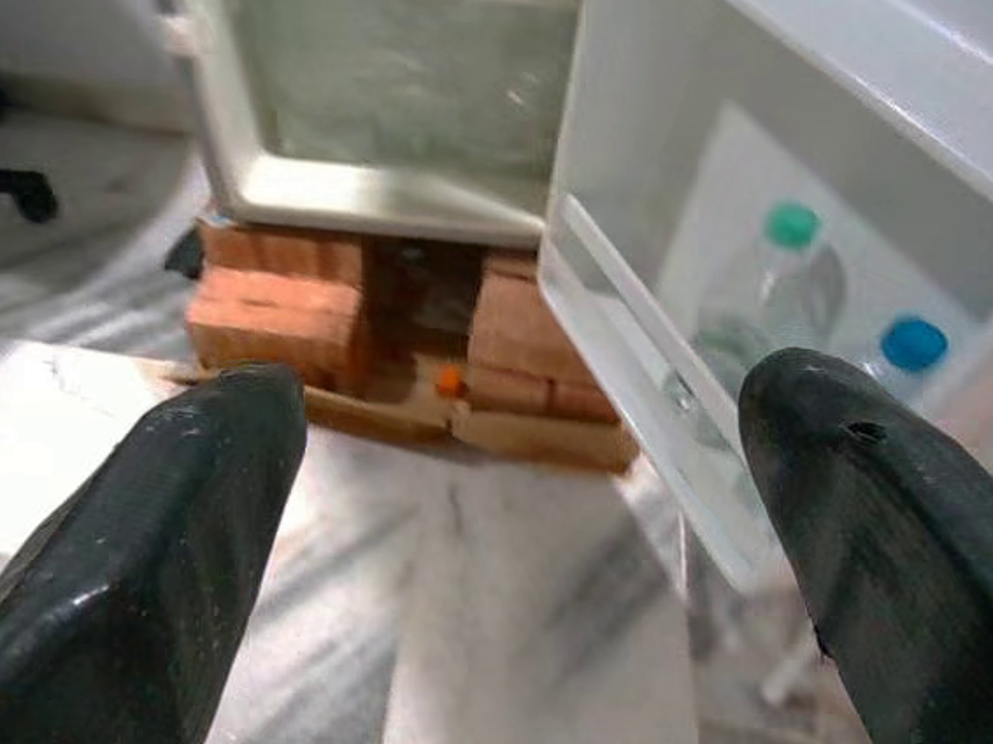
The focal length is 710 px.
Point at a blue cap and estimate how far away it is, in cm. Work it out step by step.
Position in the image: (914, 341)
Opposite edges: (900, 369), (926, 321)
Size in the image = √((926 − 900)² + (369 − 321)²) = 55 px
Real size ≈ 2.7 cm
Distance = focal length × real size ÷ size in the image = 710 × 2.7 ÷ 55 = 34.9 cm
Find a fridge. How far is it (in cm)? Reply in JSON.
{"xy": [386, 200], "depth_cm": 82.1}
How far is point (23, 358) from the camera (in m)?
0.945
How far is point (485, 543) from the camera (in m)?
0.840
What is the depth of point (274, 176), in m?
0.832
